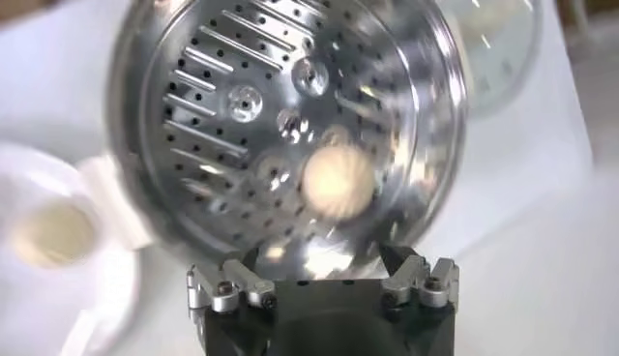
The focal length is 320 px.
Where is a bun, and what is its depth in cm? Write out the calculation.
Position in the image: (338, 182)
Edges: (316, 211), (362, 150)
Apparent span = sqrt((362 - 316)^2 + (211 - 150)^2) = 76 px
Actual span ≈ 7.2 cm
Distance = focal length * actual span / apparent span = 320 * 7.2 / 76 = 30.3 cm
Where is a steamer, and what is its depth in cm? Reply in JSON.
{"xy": [222, 116], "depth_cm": 30.7}
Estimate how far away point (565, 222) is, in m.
0.639
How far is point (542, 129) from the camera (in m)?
0.592
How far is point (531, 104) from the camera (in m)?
0.579
